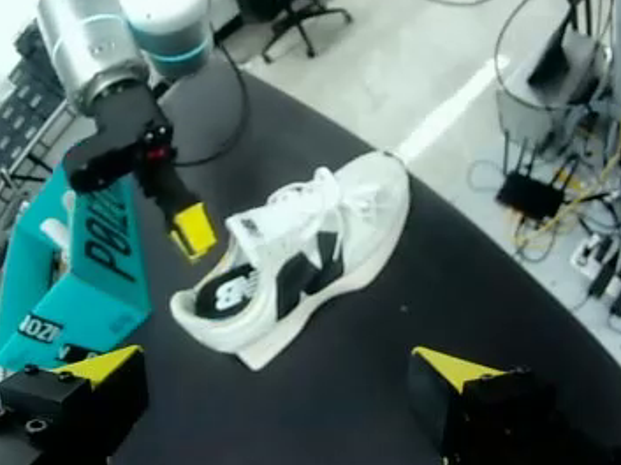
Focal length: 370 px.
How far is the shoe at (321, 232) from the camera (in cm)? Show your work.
Real span ≈ 28.2 cm
Edge pixels: (192, 335), (404, 168)
Apparent span = √((404 - 192)² + (335 - 168)²) = 270 px
Distance = focal length × real span / apparent span = 370 × 28.2 / 270 = 38.6 cm
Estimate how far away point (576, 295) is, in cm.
72.0
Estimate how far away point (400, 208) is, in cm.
37.7
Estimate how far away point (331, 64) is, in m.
2.052
